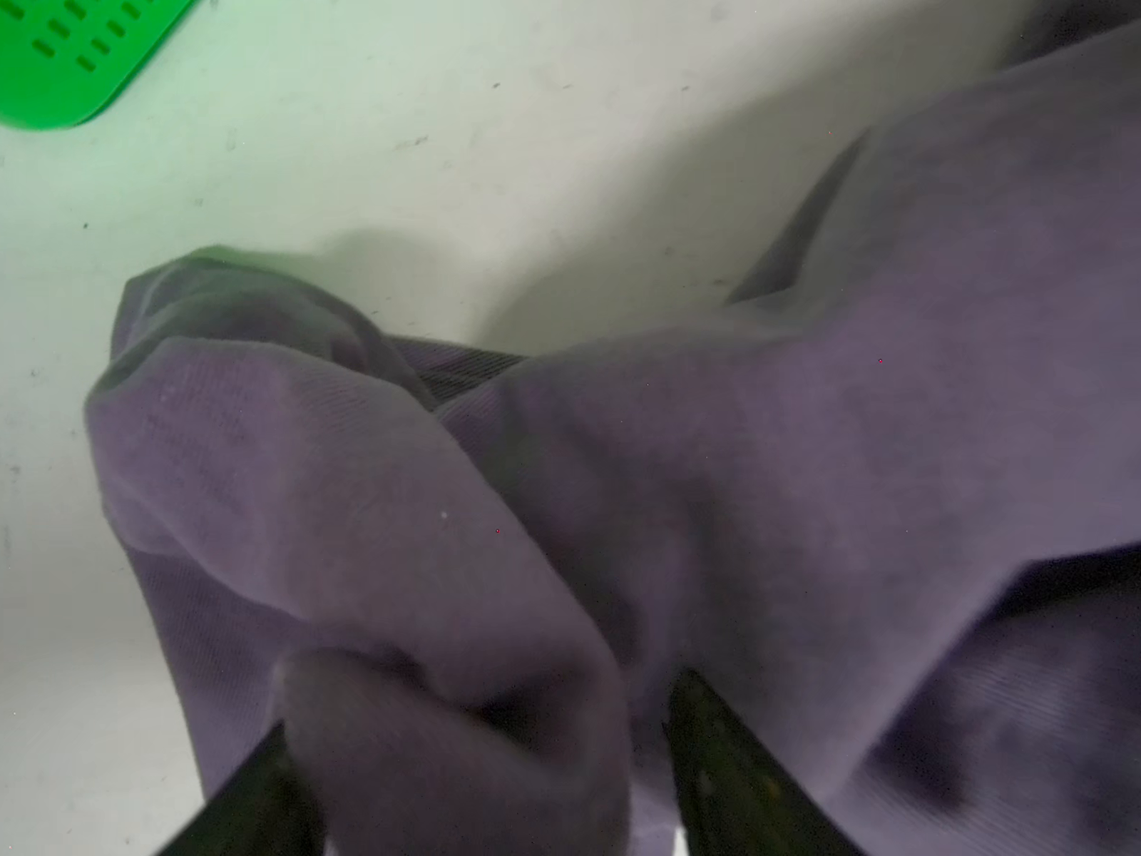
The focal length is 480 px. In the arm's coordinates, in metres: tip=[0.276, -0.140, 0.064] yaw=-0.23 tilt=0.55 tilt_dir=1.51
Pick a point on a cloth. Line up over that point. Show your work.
Cloth: pixel (850, 491)
Going straight down, the gripper lands at: (517, 605)
Error right in the picture ≈ 0.062 m
Error up in the picture ≈ 0.037 m
Picture right, in the arm's axes = (cos(yaw), sin(yaw)) = (cos(-0.23), sin(-0.23)) = (0.974, -0.228)
Picture up, in the arm's axes = (-sin(yaw), cos(yaw)) = (0.228, 0.974)
Move = error right × picture right + error up × picture up = 0.062 × (0.974, -0.228) + 0.037 × (0.228, 0.974) = (0.069, 0.022) m
Goal = tip + move = (0.276, -0.140) + (0.069, 0.022) = (0.345, -0.118) m
Distance to move = √(0.069² + 0.022²) = 0.072 m
Lined up before the move (within 0.02 m)? 0.072 ≥ 0.02, so no
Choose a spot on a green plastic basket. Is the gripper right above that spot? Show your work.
Green plastic basket: pixel (28, 63)
Going straight down, the gripper lands at: (517, 605)
Error right in the picture ≈ -0.143 m
Error up in the picture ≈ 0.154 m
Picture right, in the arm's axes = (cos(yaw), sin(yaw)) = (cos(-0.23), sin(-0.23)) = (0.974, -0.228)
Picture up, in the arm's axes = (-sin(yaw), cos(yaw)) = (0.228, 0.974)
Move = error right × picture right + error up × picture up = -0.143 × (0.974, -0.228) + 0.154 × (0.228, 0.974) = (-0.104, 0.183) m
Goal = tip + move = (0.276, -0.140) + (-0.104, 0.183) = (0.172, 0.043) m
Distance to move = √((-0.104)² + 0.183²) = 0.210 m
Lined up (within 0.02 m)? 0.210 ≥ 0.02, so no
